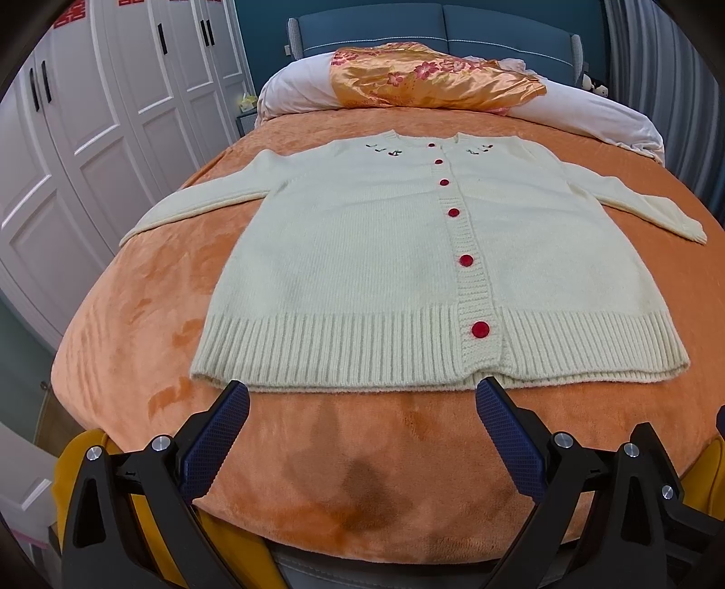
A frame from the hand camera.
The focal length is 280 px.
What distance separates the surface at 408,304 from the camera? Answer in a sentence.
The distance from the camera to the surface at 408,304 comes out to 216 mm.
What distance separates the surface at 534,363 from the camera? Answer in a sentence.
The distance from the camera to the surface at 534,363 comes out to 167 mm.
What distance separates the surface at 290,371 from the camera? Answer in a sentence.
The distance from the camera to the surface at 290,371 comes out to 189 mm.
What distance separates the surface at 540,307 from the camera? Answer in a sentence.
The distance from the camera to the surface at 540,307 comes out to 198 mm.
